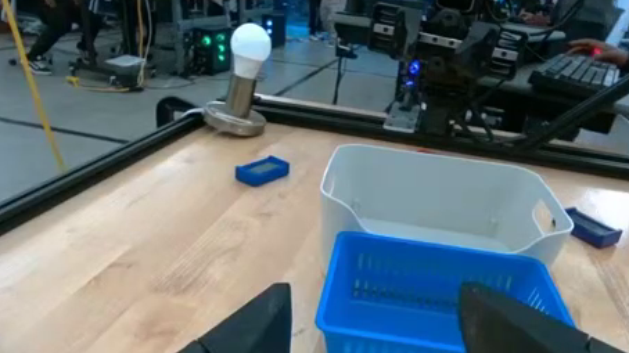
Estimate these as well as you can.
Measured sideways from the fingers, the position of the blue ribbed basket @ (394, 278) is four centimetres to the right.
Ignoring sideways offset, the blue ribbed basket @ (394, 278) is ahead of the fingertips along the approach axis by twenty-one centimetres.
